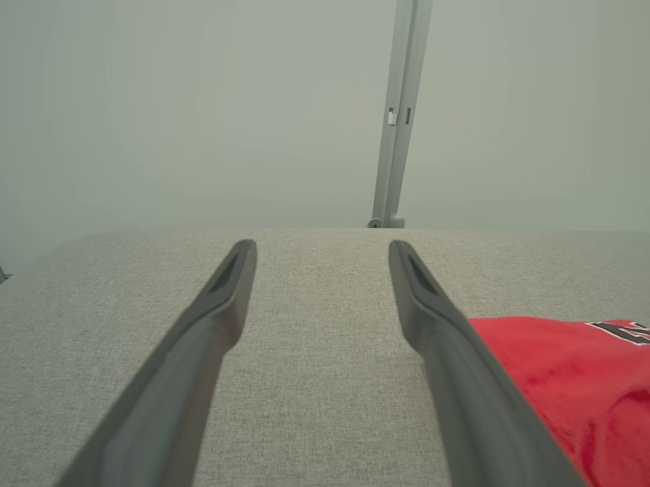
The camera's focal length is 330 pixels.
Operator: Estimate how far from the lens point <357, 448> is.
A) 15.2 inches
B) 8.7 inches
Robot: B)
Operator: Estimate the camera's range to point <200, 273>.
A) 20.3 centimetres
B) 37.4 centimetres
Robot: B)
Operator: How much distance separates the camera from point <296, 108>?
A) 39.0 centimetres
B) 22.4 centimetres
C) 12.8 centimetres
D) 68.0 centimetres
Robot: D)
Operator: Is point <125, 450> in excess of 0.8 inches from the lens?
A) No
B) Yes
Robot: B)
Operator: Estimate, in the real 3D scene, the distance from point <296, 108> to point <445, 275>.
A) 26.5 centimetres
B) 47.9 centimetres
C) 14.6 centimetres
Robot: B)
